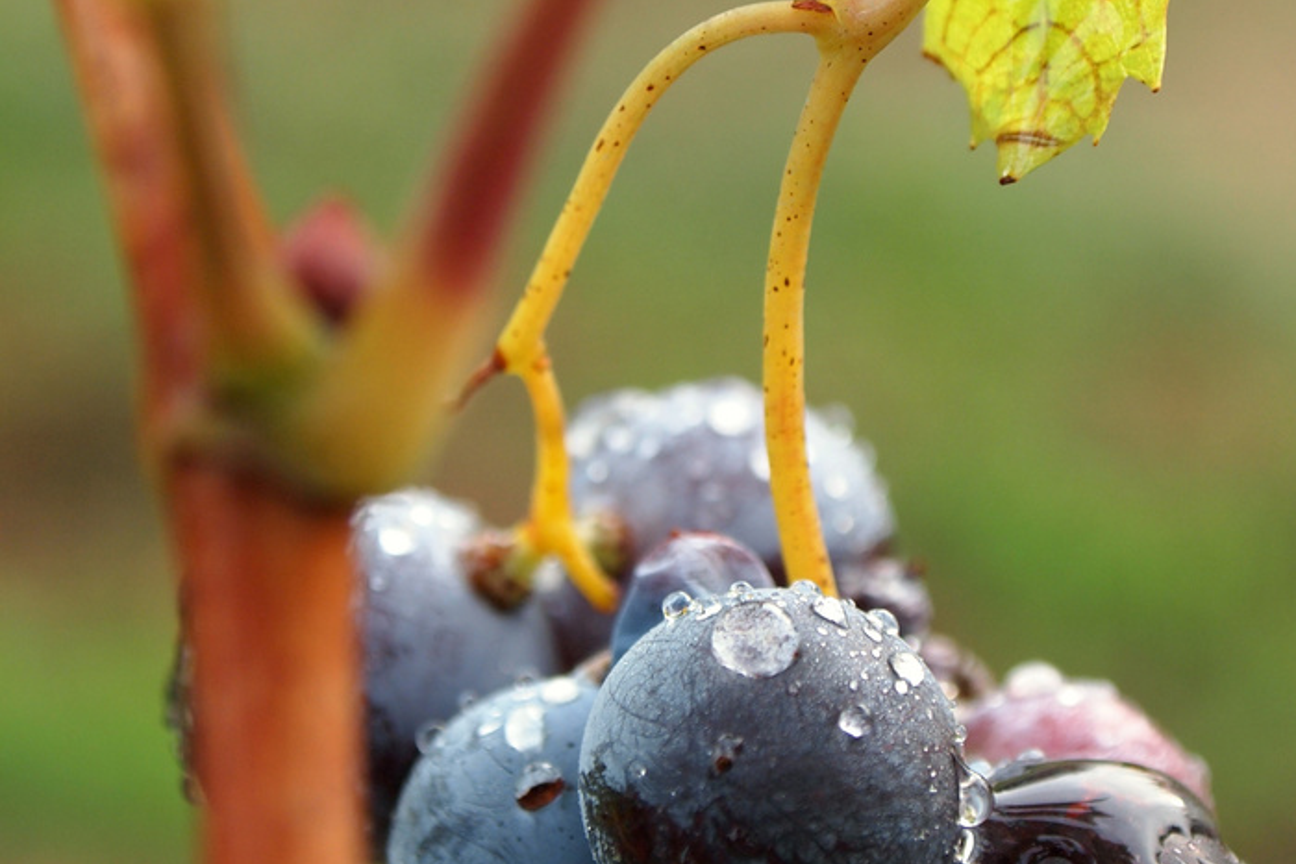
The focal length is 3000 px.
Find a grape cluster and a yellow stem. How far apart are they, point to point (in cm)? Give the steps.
Grape cluster: at (785, 811), depth ~ 11.2 cm
Yellow stem: at (793, 313), depth ~ 11.8 cm
Offset across the image ~ 1.8 cm
Depth offset = 11.8 - 11.2 = 0.6 cm
Total distance = sqrt(offset across the image**2 + depth offset**2) = sqrt(1.8**2 + 0.6**2) = 1.9 cm
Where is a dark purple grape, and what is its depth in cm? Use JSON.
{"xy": [772, 785], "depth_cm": 11.2}
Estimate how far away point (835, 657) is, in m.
0.113
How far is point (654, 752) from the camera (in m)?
0.113
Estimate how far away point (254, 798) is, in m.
0.080
